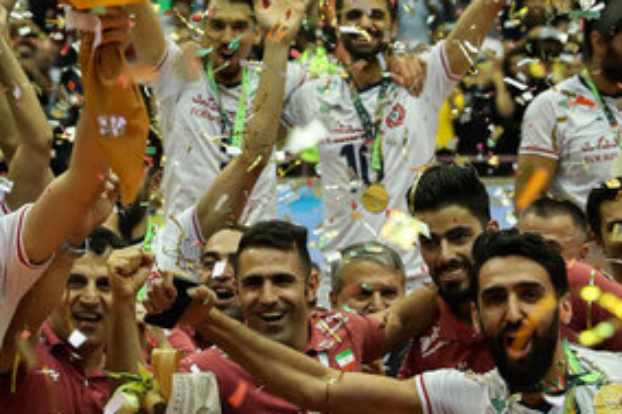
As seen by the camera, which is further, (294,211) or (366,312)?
(294,211)

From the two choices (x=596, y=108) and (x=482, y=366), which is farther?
(x=596, y=108)

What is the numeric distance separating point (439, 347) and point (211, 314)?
3.97ft

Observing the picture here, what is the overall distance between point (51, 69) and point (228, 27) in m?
2.90

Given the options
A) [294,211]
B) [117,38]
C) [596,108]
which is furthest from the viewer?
[294,211]

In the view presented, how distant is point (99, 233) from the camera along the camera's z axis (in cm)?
555

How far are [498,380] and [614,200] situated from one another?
6.30 ft

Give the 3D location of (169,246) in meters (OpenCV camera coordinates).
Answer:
(-0.57, 0.16, 6.36)

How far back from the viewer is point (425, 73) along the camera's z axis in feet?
23.0

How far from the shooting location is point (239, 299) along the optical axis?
5.15m

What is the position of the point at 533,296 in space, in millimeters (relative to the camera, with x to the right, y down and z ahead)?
(641, 259, 4608)

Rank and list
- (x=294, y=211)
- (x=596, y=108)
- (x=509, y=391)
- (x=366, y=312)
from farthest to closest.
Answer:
(x=294, y=211) → (x=596, y=108) → (x=366, y=312) → (x=509, y=391)

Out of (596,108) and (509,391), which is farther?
(596,108)

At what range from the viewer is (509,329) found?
4.60 metres

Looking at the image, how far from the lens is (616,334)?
5.05m

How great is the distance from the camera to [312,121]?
7086mm

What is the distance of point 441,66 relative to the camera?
6.95 meters

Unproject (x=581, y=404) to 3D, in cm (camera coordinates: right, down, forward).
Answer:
(77, 56, 457)

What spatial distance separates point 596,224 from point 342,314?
4.74ft

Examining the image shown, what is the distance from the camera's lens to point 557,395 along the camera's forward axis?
462cm

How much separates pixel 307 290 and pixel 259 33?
3.01 meters

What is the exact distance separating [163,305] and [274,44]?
2170 mm

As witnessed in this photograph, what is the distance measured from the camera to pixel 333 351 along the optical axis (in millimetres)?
5227
